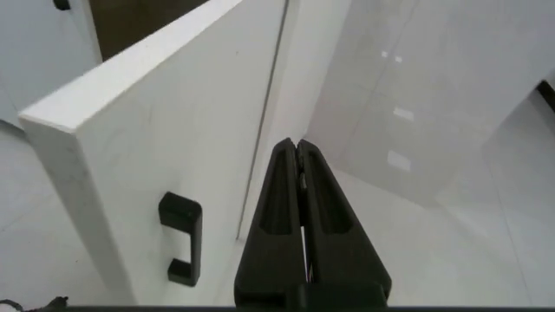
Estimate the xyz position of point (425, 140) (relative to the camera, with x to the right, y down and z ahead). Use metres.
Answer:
(0.583, -0.066, 1.067)

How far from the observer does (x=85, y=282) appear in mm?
748

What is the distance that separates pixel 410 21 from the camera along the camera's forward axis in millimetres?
857

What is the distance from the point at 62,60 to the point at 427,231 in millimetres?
1273

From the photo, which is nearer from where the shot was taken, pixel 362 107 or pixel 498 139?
pixel 362 107

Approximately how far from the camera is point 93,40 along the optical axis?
60.5 centimetres

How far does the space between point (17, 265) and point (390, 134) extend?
1.262 meters

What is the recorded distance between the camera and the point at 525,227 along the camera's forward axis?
111.9 cm

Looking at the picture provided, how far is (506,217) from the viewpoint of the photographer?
3.746 feet

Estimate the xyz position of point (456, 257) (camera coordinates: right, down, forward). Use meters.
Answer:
(0.657, 0.357, 0.995)

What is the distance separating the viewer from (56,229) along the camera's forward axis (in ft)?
2.739

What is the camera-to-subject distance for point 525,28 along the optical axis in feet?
2.500

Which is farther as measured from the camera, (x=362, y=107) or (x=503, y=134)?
(x=503, y=134)

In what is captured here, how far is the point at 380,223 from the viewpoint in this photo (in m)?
1.061

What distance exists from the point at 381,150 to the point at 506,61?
49.8 centimetres

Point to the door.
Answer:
[174, 130]

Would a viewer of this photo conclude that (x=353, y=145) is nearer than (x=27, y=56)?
No

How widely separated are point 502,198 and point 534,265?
11.88 inches
